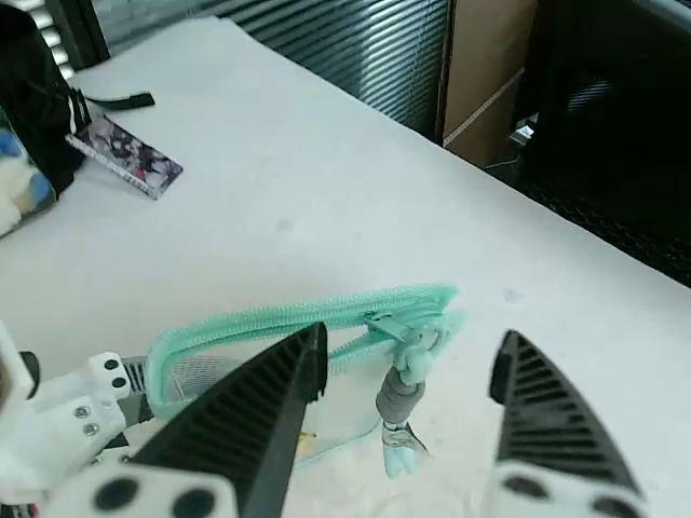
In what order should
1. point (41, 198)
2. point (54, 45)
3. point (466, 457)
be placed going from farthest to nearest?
point (54, 45) > point (41, 198) > point (466, 457)

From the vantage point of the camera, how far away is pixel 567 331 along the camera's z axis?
0.422 m

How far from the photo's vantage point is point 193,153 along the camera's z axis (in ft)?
1.775

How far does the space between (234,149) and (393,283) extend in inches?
9.71

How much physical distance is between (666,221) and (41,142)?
2.240ft

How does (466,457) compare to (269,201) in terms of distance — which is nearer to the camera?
(466,457)

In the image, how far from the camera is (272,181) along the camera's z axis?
520 millimetres

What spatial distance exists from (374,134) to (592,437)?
0.516 meters

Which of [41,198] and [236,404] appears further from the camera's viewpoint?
[41,198]

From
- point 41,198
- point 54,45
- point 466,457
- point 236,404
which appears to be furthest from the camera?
point 54,45

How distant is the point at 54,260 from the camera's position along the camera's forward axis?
0.448m

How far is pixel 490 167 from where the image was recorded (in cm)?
158.8

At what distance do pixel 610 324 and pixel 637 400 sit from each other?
69 mm

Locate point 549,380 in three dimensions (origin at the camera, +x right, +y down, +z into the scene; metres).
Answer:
(0.043, 0.027, 0.108)

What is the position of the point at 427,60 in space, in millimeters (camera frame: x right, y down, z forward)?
(172, -480, 1180)

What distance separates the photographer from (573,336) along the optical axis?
0.419 m

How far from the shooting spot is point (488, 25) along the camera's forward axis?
1.134 metres

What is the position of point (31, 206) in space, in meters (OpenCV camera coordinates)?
(-0.303, -0.049, 0.456)

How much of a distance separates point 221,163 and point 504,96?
110.2cm

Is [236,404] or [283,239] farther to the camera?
[283,239]

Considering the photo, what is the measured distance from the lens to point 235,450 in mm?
89

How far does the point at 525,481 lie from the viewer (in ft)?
0.254

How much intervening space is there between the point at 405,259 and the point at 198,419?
14.87 inches
